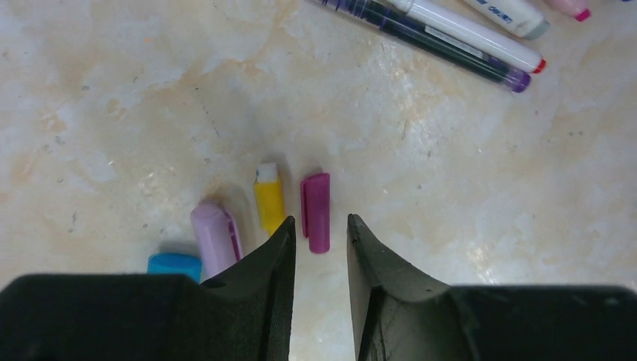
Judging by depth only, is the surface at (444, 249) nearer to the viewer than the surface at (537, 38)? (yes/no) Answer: No
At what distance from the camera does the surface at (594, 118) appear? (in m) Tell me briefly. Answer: 0.170m, roughly.
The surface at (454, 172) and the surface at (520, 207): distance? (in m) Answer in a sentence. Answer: It comes to 0.047m.
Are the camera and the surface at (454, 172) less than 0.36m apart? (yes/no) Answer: Yes
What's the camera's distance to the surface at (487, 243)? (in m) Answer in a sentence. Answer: The depth is 0.186m.
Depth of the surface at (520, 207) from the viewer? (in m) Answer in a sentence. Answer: Its depth is about 0.182m.
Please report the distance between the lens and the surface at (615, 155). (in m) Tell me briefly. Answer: Depth: 0.177m.
